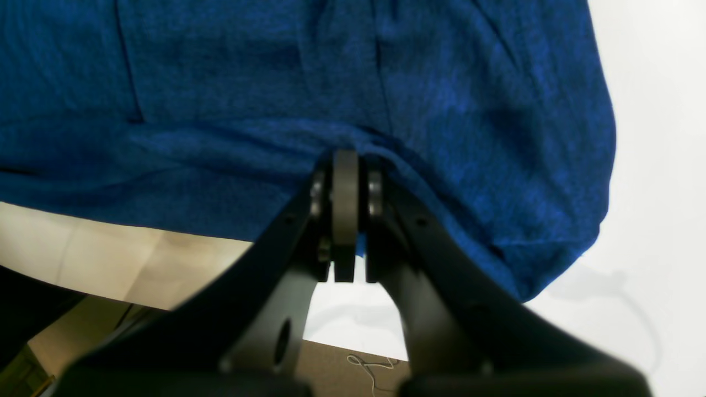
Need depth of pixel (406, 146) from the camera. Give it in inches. 5.0 inches.
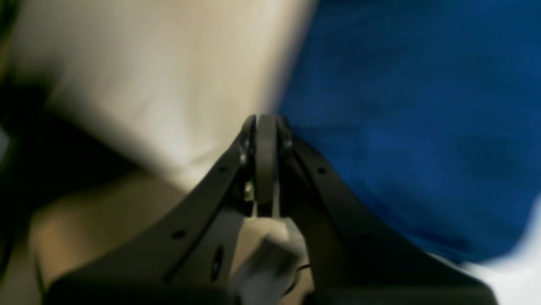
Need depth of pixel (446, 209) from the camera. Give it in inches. 6.7 inches.
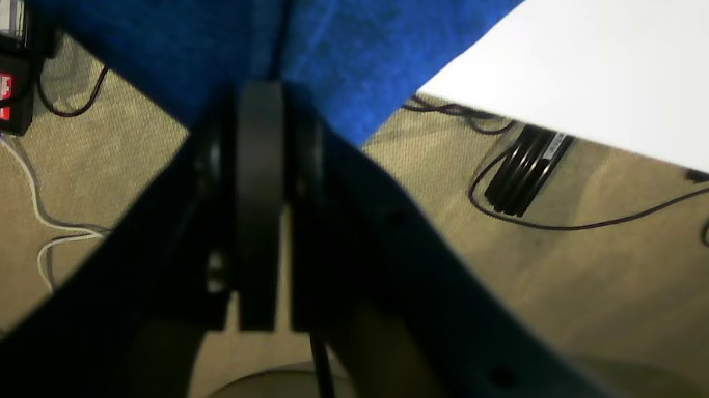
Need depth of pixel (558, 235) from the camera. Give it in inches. 47.3 inches.
